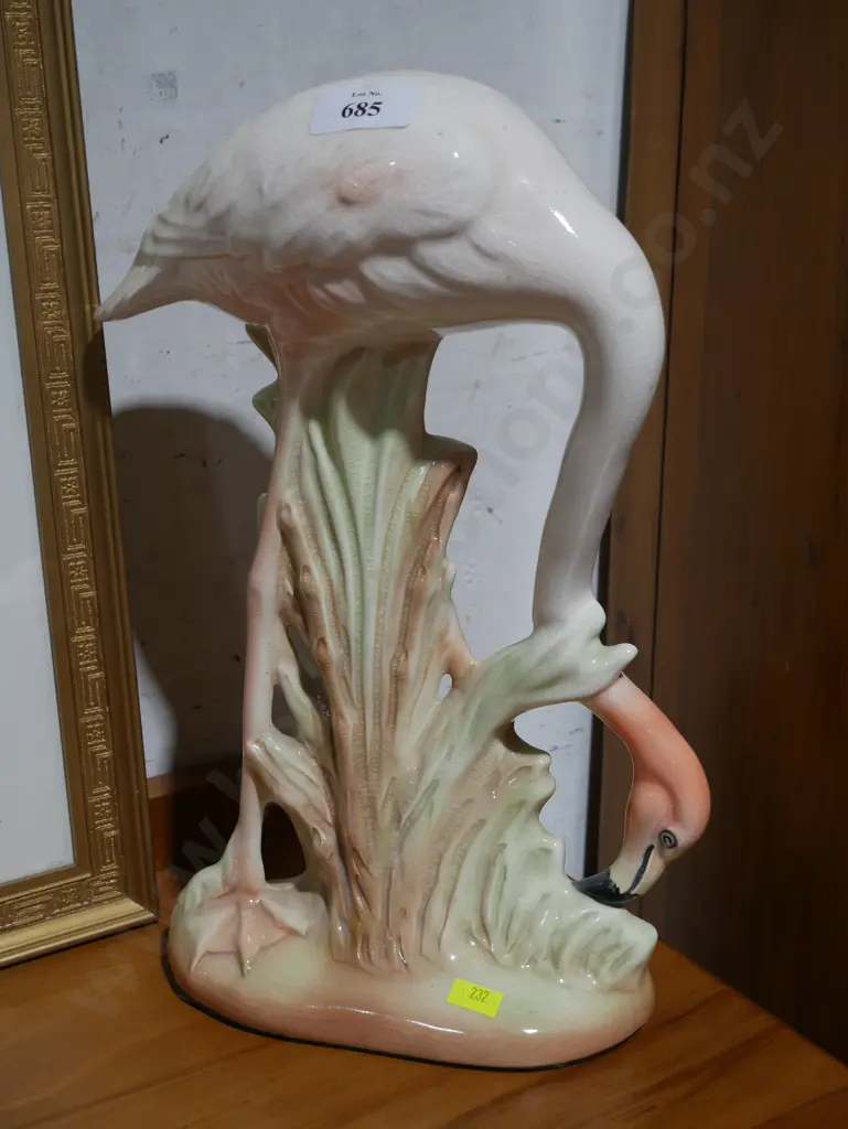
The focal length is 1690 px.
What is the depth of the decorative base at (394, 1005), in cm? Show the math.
Edges: (167, 971), (651, 1014)
Real size ≈ 22.0 cm
Size in the image = √((651 - 167)² + (1014 - 971)²) = 486 px
Depth = focal length × real size / size in the image = 1690 × 22.0 / 486 = 76.5 cm
